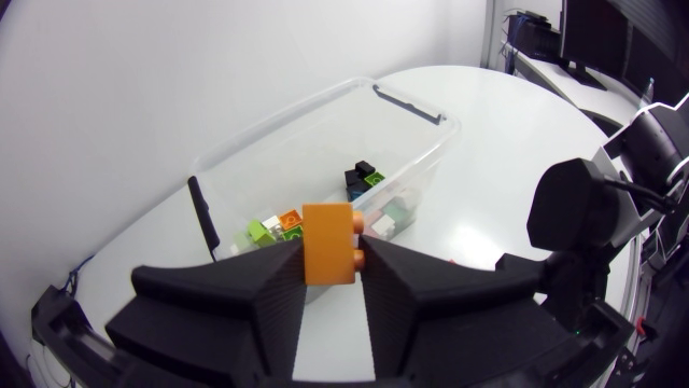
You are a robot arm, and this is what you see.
Can you tell how far the orange brick at (328, 243) is from the camera?
[A] 93mm [B] 54mm [C] 18mm [D] 31mm
[A] 93mm
Which of pixel (500, 147) or pixel (417, 169) is the shorter distance from the camera?
[A] pixel (417, 169) [B] pixel (500, 147)
[A] pixel (417, 169)
So how far is pixel (176, 104) from the orange brick at (328, 243)?
[A] 850mm [B] 491mm [C] 283mm
[B] 491mm
Please compare pixel (339, 301) and pixel (489, 73) and say which is nearer to the camera.
[A] pixel (489, 73) [B] pixel (339, 301)
[B] pixel (339, 301)
Depth of pixel (176, 104) from the viewer?
[A] 112mm [B] 796mm [C] 216mm [D] 415mm
[D] 415mm
Checking: how far is pixel (363, 65) from my camera right now?
[A] 1363mm [B] 690mm [C] 349mm [D] 177mm
[B] 690mm
Range to pixel (325, 110)?
[A] 343mm [B] 3215mm [C] 724mm [D] 1525mm
[A] 343mm
